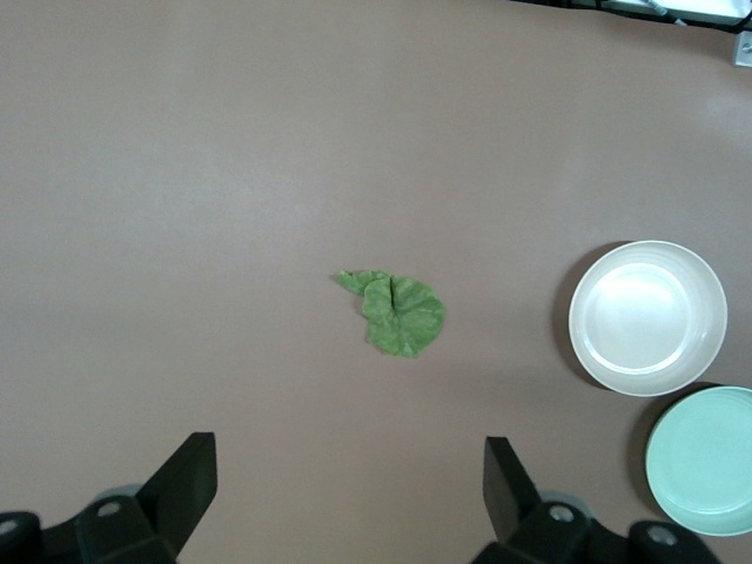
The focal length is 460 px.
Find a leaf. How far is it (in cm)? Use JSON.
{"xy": [403, 310], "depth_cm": 57.9}
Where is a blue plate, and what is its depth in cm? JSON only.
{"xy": [698, 461], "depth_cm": 60.2}
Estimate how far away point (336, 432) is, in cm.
60.2
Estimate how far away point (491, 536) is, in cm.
61.2
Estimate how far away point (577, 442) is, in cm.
60.4
